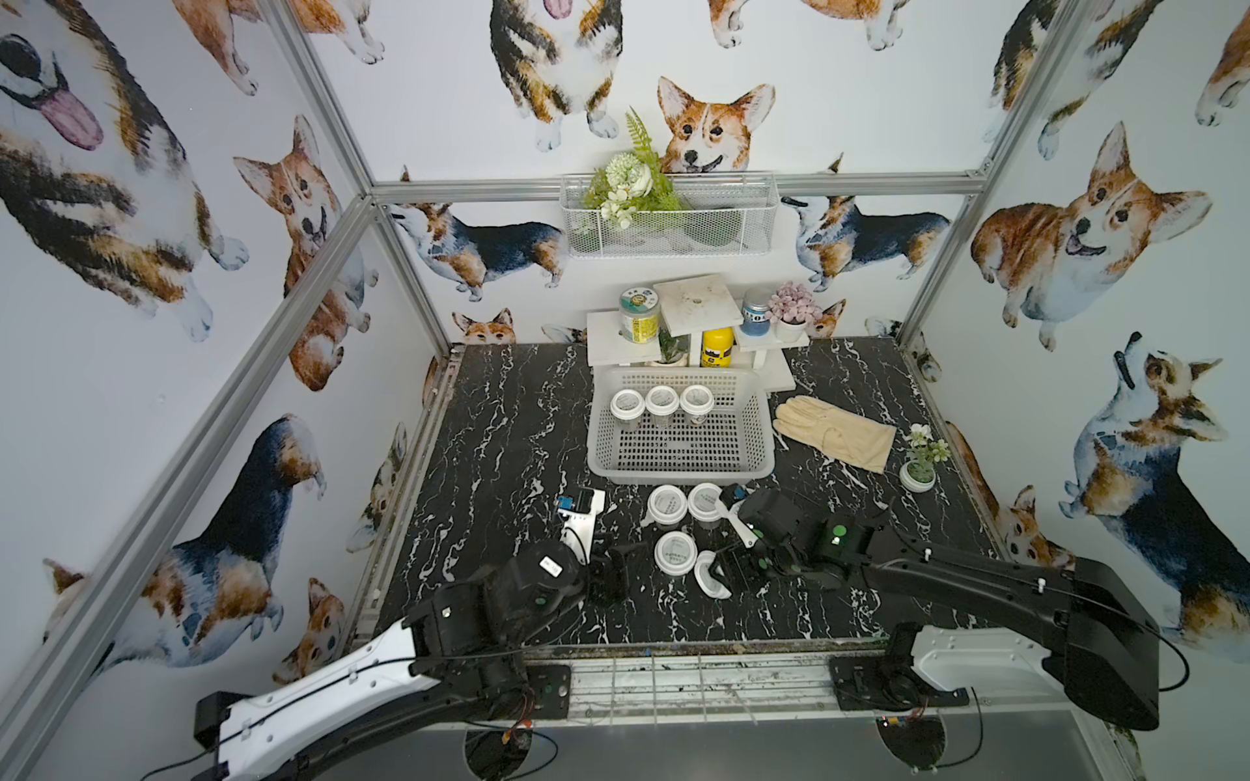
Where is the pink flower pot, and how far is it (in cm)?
(790, 308), 94.3 cm
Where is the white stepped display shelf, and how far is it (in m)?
(689, 308), 0.987 m
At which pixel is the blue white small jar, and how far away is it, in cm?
(755, 321), 99.8 cm
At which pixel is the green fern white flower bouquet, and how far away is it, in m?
(630, 184), 0.802 m
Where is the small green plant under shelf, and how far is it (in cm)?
(673, 348), 111.9 cm
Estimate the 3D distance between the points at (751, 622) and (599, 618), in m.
0.257
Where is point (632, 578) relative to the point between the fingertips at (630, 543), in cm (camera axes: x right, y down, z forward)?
0.6, 2.4, -6.5
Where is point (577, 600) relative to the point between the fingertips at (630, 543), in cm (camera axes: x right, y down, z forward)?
-5.7, 3.2, -11.2
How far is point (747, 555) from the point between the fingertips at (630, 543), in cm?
17.3
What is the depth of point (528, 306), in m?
1.163
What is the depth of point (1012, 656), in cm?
52.5
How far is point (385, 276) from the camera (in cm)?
101.8
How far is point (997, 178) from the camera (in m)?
0.921
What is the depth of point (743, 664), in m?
0.788
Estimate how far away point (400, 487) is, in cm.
104.2
